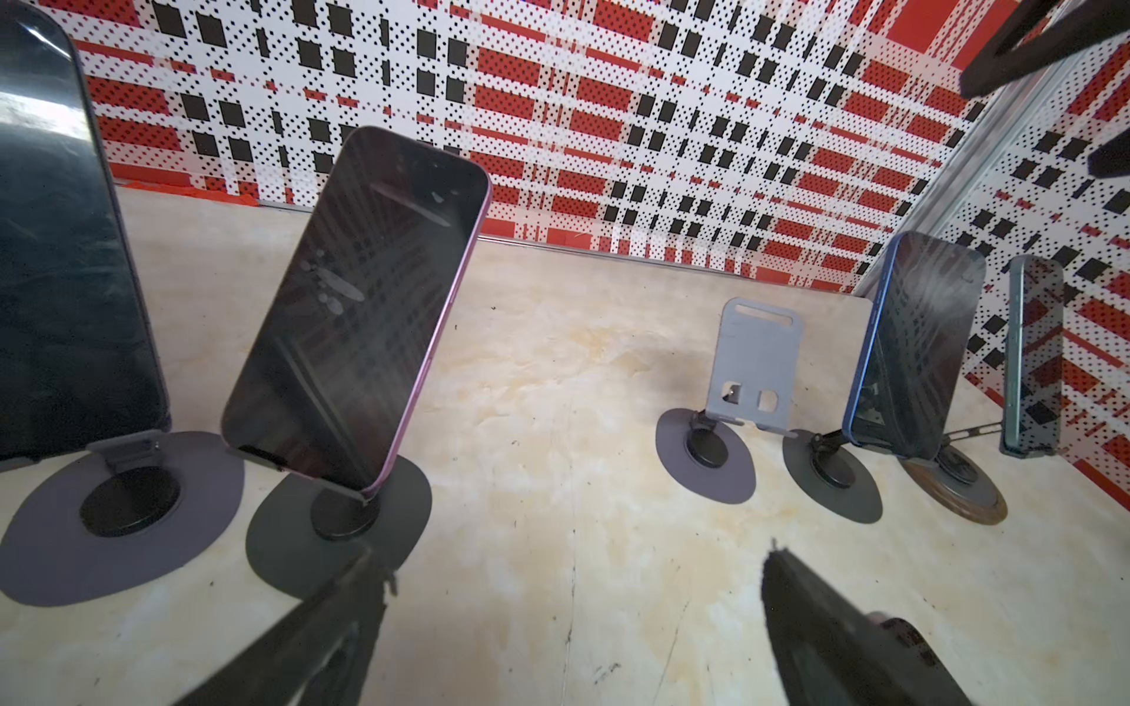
The direct distance between the purple-edged phone @ (335,369) and the grey round-based stand @ (296,560) works out to 9.9 centimeters.
The estimate for the length of the purple-edged phone @ (335,369) is 14.5 centimeters.
The grey round-based stand @ (296,560) is at a depth of 19.6 centimeters.
Depth-wise, of the purple-edged phone @ (335,369) and the black phone @ (1033,344), the nearer is the purple-edged phone.
To grasp the purple-edged phone @ (335,369), the gripper must open about 7.1 centimeters.
